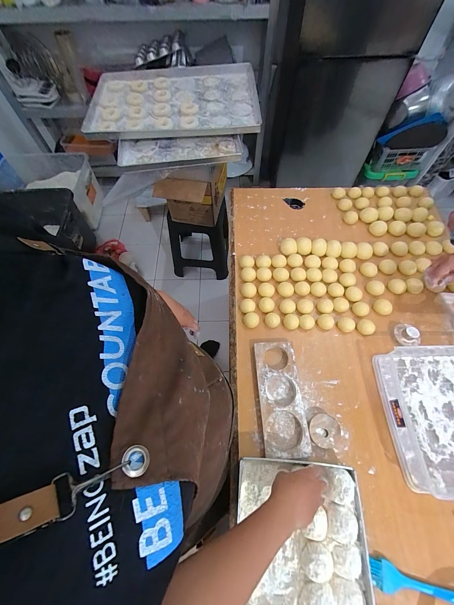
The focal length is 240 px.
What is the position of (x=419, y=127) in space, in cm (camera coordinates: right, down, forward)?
(106.3, -96.7, 133.8)

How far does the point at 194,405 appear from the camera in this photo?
24.8cm

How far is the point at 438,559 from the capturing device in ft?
1.425

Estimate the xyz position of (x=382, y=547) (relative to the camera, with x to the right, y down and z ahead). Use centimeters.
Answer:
(28.1, 44.5, 43.9)

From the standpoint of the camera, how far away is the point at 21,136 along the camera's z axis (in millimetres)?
1612

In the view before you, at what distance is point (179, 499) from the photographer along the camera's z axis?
0.181 metres

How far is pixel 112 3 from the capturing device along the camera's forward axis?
3.524ft

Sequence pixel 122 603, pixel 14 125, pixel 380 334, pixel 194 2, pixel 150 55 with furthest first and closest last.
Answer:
pixel 14 125 > pixel 150 55 > pixel 194 2 > pixel 380 334 > pixel 122 603

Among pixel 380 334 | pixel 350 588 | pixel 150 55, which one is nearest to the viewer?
pixel 350 588

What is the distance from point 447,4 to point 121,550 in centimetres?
232.4

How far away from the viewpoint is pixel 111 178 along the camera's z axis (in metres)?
1.769

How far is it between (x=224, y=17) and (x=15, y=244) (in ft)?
5.202

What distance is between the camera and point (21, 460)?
147 mm

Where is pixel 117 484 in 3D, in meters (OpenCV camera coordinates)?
(-0.073, 0.121, 0.161)

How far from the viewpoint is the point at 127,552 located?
0.153 m

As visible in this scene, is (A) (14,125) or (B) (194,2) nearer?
(B) (194,2)

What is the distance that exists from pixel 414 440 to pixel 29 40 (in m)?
2.407

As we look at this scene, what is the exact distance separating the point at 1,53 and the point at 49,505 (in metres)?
2.125

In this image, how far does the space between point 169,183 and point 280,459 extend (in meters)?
0.936

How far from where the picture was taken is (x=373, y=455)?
512 mm

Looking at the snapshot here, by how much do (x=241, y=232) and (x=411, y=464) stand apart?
719mm

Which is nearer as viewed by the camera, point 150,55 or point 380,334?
point 380,334

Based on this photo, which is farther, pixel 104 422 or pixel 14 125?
pixel 14 125
